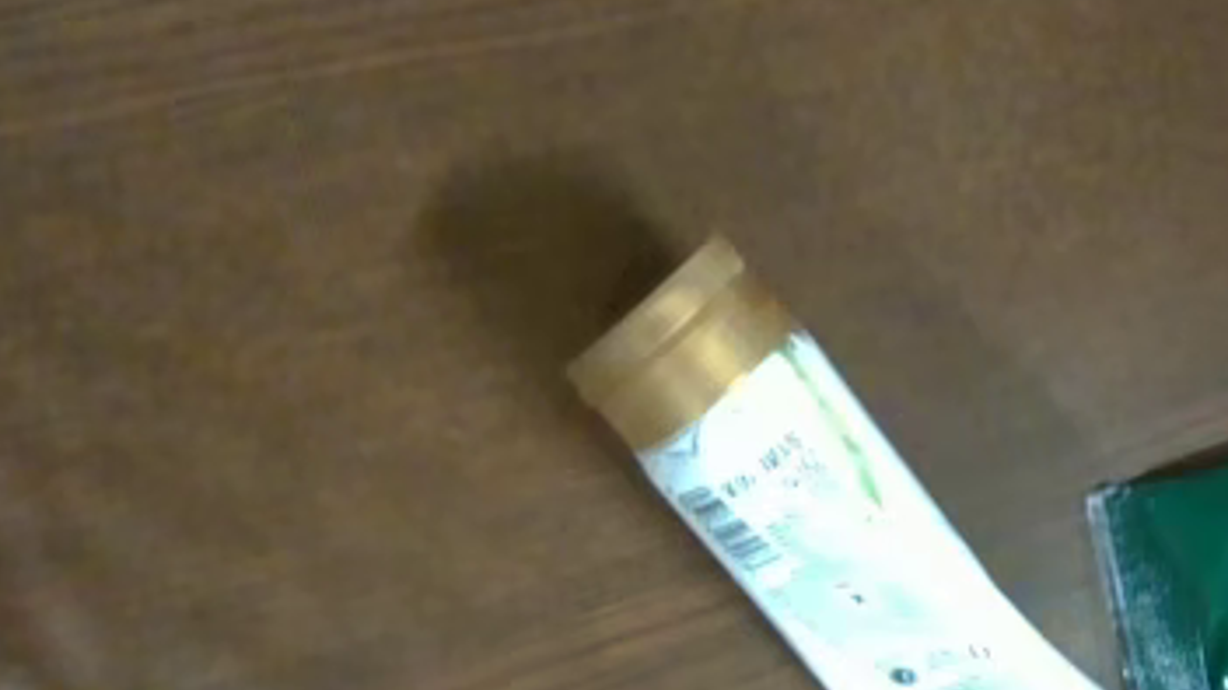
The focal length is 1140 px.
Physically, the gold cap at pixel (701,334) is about 0.04 m in length.
